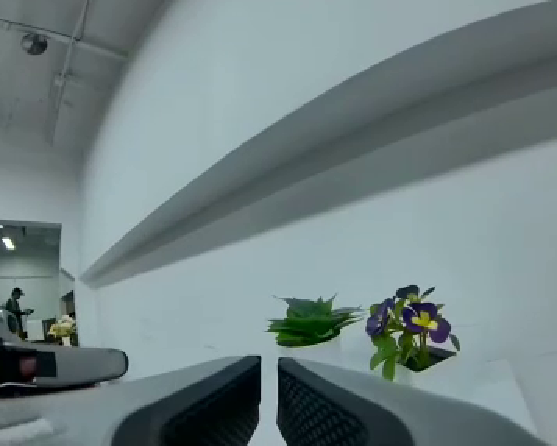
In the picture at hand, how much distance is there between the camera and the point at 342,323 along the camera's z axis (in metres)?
0.333

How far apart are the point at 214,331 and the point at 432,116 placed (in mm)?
845

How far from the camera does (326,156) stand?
1.767ft

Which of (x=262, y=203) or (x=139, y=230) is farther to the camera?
(x=139, y=230)

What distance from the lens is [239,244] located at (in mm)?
693

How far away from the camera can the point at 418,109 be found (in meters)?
0.416

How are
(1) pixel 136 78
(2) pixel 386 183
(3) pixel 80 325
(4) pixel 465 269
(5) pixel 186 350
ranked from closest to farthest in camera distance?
(4) pixel 465 269 → (2) pixel 386 183 → (5) pixel 186 350 → (1) pixel 136 78 → (3) pixel 80 325

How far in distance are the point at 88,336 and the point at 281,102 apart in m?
3.062

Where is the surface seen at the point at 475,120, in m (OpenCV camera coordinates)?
(0.360, -0.195, 0.351)

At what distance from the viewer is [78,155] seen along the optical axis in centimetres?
244.0

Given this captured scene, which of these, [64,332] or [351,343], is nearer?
[351,343]

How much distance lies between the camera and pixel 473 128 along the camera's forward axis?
0.353 m

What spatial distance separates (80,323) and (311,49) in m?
3.159

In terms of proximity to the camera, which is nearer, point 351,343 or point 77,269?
point 351,343

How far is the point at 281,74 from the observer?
0.431 meters

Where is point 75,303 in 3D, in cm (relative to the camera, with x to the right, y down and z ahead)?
(-230.6, 87.0, 207.6)

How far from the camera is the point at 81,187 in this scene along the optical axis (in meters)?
2.148

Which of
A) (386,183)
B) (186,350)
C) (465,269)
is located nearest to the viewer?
(465,269)

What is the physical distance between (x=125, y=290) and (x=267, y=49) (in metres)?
1.554

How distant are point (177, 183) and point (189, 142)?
0.395 feet

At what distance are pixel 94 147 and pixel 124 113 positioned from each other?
38.45 inches

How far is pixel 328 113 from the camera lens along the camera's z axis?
0.423 meters

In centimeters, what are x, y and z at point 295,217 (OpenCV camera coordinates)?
(4.2, -1.4, 57.9)
